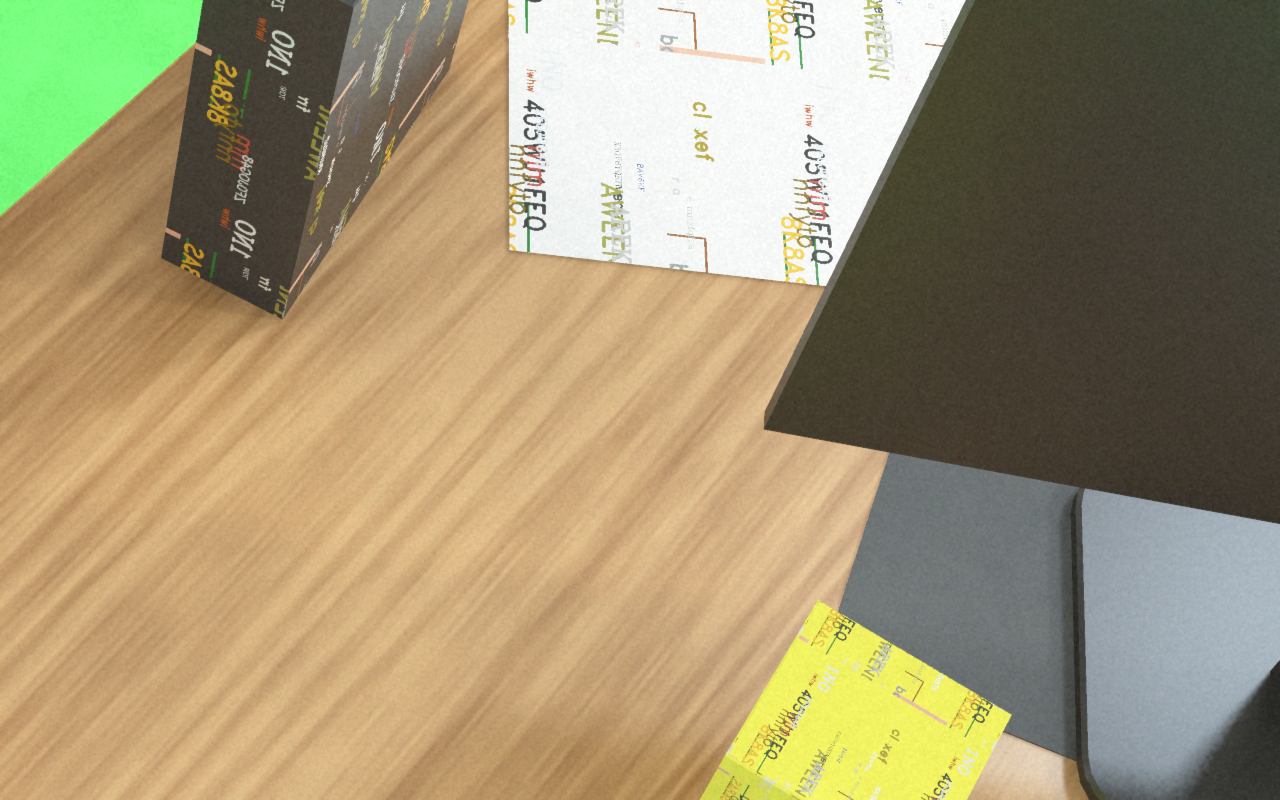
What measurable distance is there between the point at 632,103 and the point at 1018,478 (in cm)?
24.3

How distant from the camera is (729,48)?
134.1 centimetres

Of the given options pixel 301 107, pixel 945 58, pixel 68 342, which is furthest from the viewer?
pixel 68 342

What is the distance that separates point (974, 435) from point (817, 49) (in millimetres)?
326

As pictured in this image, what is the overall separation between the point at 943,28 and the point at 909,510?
0.272 metres

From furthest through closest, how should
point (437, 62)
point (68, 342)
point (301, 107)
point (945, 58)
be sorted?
point (437, 62), point (68, 342), point (301, 107), point (945, 58)

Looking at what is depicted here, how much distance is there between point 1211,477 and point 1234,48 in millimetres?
242

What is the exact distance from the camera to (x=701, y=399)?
1232mm

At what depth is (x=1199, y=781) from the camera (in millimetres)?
1172

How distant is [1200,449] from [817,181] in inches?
11.31

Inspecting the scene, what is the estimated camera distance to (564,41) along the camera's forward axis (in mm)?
1321

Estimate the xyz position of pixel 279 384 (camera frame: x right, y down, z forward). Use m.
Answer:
(-0.147, -0.006, 1.187)

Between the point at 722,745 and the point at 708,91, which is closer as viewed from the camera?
the point at 722,745

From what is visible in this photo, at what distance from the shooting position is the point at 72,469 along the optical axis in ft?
3.754

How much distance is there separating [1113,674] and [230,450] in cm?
36.9

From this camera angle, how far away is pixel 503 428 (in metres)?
1.201

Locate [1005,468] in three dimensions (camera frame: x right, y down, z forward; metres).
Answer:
(0.137, 0.026, 1.099)

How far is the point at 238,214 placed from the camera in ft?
3.814

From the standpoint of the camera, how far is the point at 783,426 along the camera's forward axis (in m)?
1.085

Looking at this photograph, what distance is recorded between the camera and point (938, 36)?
137.5cm

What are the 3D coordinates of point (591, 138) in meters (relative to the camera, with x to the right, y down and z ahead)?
(-0.021, -0.116, 1.293)

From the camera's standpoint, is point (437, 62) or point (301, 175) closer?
point (301, 175)
